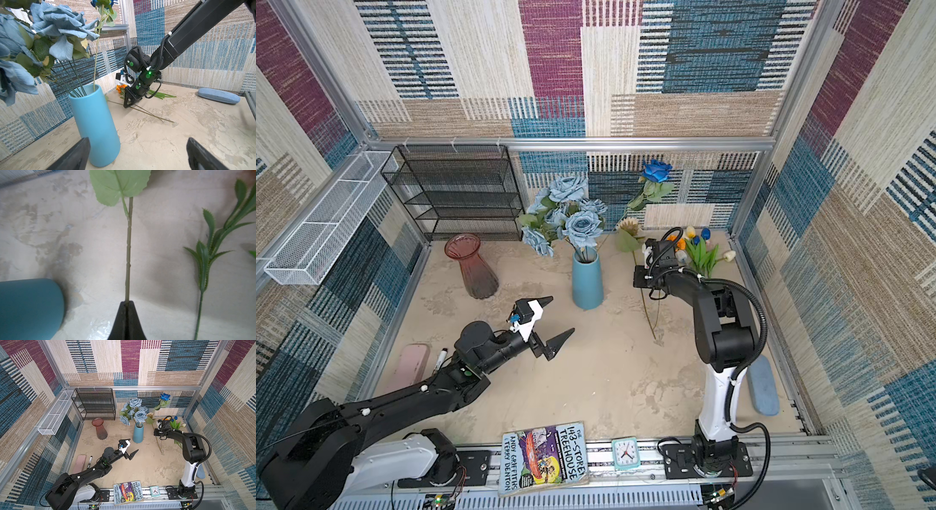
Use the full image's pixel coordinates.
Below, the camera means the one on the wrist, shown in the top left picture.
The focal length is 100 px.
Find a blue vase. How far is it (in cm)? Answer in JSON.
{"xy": [94, 123], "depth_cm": 23.8}
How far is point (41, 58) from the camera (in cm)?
17.3
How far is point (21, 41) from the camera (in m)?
0.152
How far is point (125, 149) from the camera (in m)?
0.334
